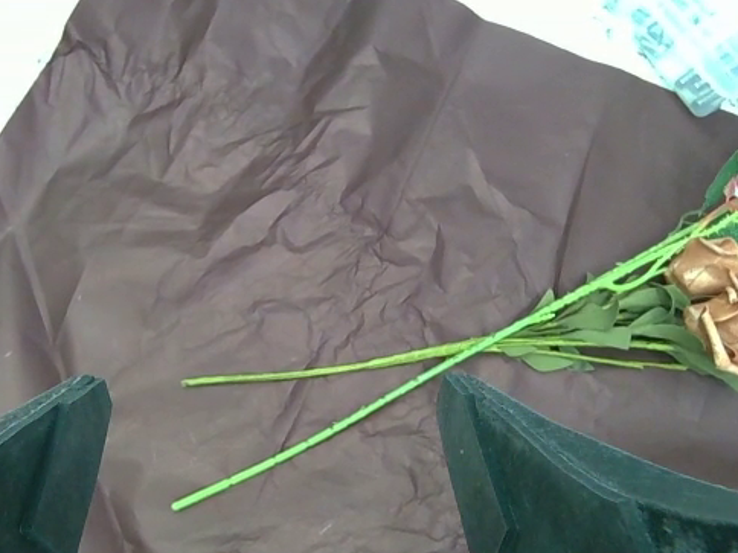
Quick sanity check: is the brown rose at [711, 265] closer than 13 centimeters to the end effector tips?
no
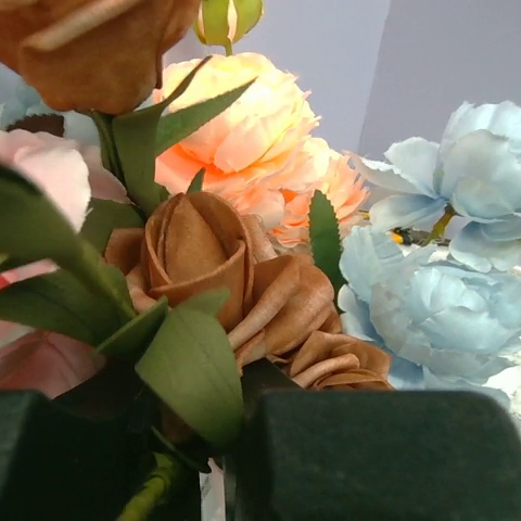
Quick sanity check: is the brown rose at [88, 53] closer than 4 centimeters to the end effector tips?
no
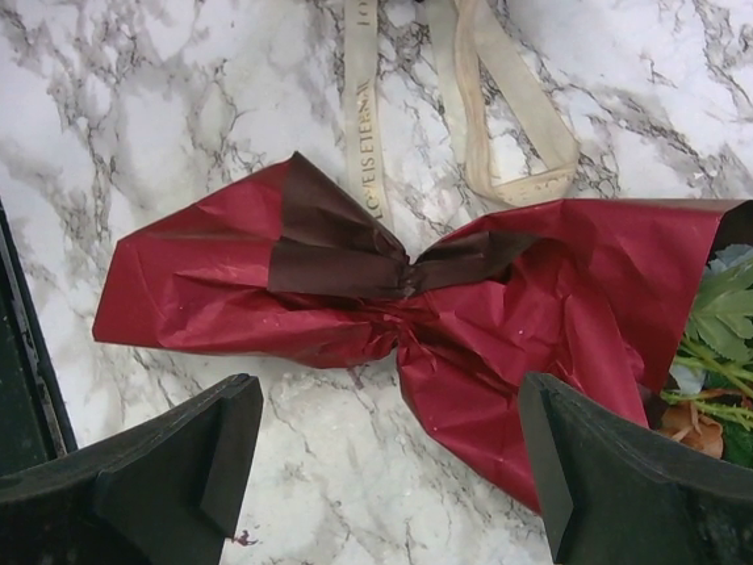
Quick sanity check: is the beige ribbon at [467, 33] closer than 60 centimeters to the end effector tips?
yes
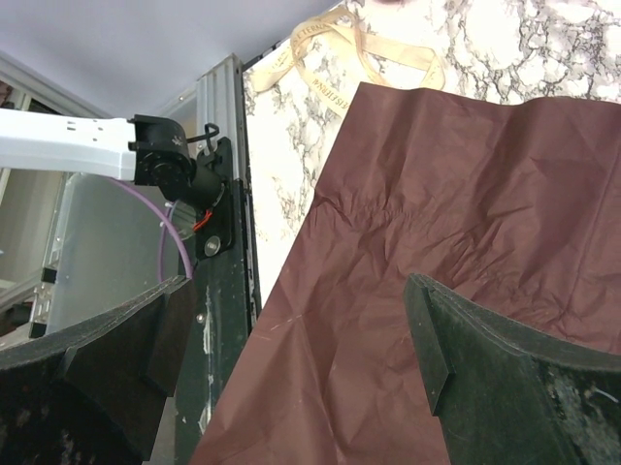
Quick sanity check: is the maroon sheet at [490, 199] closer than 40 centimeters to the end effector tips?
yes
